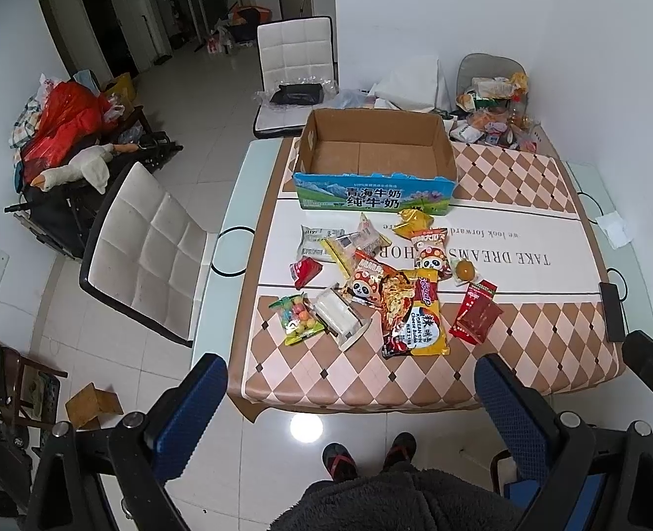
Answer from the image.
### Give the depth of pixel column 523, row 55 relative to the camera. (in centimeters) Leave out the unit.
89.3

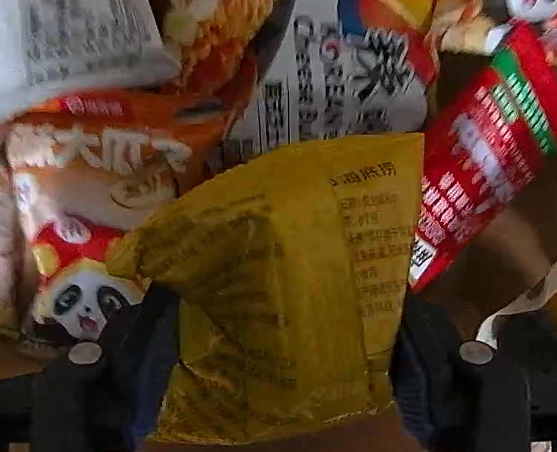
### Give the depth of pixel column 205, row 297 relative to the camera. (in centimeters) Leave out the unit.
9.8

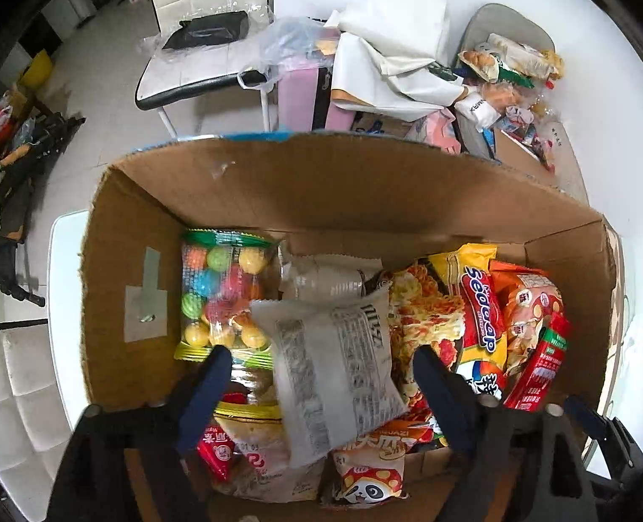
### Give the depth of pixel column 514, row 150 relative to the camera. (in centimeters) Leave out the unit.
56.5

